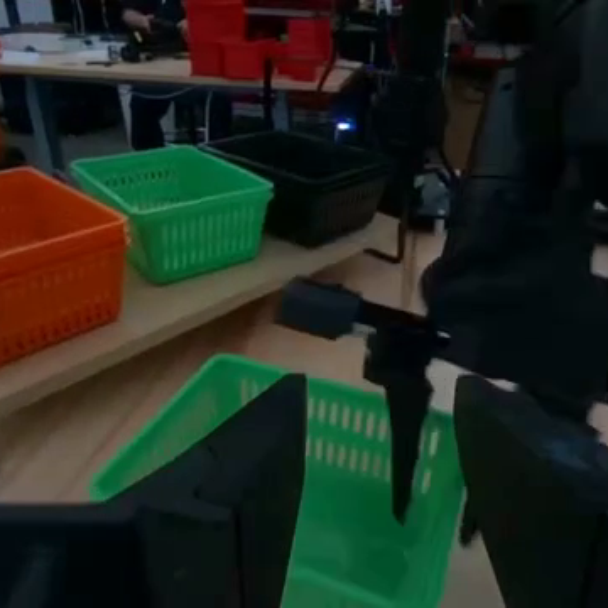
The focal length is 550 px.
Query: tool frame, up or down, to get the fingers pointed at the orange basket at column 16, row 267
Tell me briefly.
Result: It's down.
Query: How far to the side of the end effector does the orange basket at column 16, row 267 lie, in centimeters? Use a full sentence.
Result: The side-to-side move that centers the gripper on the orange basket at column 16, row 267 is 18.4 centimeters to the left.
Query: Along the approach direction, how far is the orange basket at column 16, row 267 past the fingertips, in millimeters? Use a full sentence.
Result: The axial distance from the jaws to the orange basket at column 16, row 267 is 184 millimeters.
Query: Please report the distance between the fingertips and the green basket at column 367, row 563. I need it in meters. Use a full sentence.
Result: Measured from the fingertips, the green basket at column 367, row 563 is 0.191 meters away.
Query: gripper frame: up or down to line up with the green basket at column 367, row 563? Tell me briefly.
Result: You'd move down.
